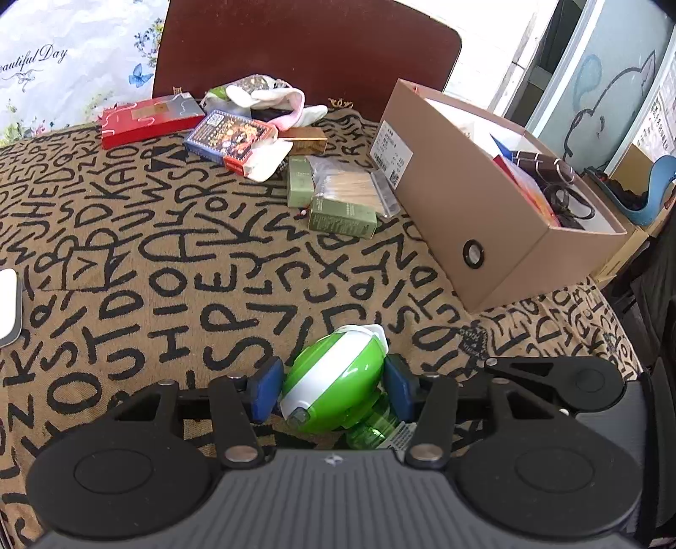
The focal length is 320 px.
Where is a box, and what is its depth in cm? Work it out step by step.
Position in the image: (329, 216)
Endpoints: (310, 212), (377, 224)
Size in the image = sqrt((377 - 310)^2 + (224 - 212)^2) = 68 px
Real size: about 6.2 cm
Distance from the camera = focal length * real size / size in the image = 320 * 6.2 / 68 = 29.2 cm
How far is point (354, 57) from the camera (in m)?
0.412
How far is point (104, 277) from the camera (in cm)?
19.0
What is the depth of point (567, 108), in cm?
63.1
